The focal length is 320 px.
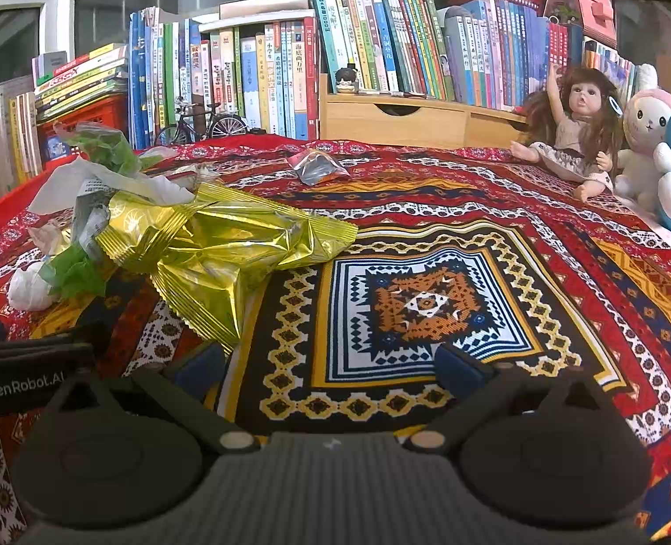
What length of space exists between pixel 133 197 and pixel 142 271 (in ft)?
0.14

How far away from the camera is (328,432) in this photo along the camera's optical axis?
0.404ft

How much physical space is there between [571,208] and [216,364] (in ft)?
1.40

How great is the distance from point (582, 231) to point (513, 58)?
405mm

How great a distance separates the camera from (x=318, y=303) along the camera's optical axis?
190mm

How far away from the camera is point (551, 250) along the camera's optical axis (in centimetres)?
24.0

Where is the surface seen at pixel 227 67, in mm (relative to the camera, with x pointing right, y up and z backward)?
(-188, 358, -471)

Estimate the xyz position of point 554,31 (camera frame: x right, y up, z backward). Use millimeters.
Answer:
(434, 471, -402)

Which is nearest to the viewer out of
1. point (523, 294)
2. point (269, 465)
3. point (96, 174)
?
point (269, 465)

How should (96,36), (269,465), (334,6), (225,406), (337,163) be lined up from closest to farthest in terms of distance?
(269,465) → (225,406) → (337,163) → (334,6) → (96,36)

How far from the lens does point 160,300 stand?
0.591 ft

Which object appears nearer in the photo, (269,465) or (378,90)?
(269,465)

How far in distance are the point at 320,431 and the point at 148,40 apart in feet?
2.05

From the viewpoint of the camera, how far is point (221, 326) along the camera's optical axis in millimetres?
155

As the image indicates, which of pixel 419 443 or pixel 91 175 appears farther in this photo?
pixel 91 175

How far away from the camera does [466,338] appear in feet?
0.54

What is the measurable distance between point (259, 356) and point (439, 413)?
0.09 m

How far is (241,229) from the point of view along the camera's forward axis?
0.17 meters

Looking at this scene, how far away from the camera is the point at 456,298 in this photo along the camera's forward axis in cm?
18.8

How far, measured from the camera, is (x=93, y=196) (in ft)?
0.57

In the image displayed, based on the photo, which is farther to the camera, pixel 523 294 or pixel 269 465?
pixel 523 294

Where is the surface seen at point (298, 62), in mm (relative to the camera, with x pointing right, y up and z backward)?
(-63, 359, -478)

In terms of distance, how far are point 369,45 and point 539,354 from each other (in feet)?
1.85
